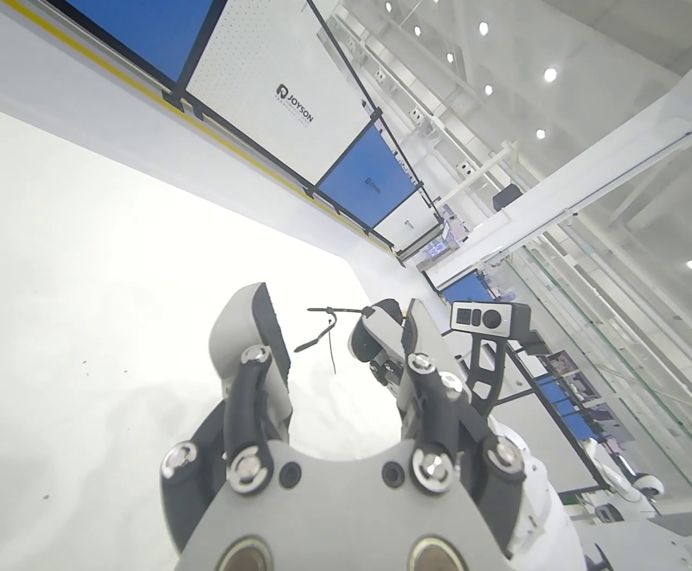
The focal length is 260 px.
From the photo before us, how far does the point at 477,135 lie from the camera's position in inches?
167.08

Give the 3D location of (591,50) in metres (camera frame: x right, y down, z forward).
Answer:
(2.500, -2.469, 2.201)

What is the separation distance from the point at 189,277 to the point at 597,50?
4.058 meters

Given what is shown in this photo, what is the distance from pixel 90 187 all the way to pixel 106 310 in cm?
15.9

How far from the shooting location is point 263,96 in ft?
5.114

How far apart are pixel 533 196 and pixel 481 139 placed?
237.4 centimetres

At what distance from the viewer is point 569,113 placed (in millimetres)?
2817

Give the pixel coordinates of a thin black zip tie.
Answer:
(332, 310)

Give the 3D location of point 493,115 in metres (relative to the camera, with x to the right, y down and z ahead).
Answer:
(2.475, -2.942, 3.877)

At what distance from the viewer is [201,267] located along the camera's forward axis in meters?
0.344

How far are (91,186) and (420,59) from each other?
599.9cm

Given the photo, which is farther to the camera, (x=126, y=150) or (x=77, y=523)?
(x=126, y=150)

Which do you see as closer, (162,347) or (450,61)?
(162,347)

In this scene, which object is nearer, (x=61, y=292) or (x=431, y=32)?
(x=61, y=292)

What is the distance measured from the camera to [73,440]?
0.171 meters

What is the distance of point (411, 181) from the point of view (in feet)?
8.092

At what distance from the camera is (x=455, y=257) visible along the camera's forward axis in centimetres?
319.4

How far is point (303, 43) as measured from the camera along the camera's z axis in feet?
4.544
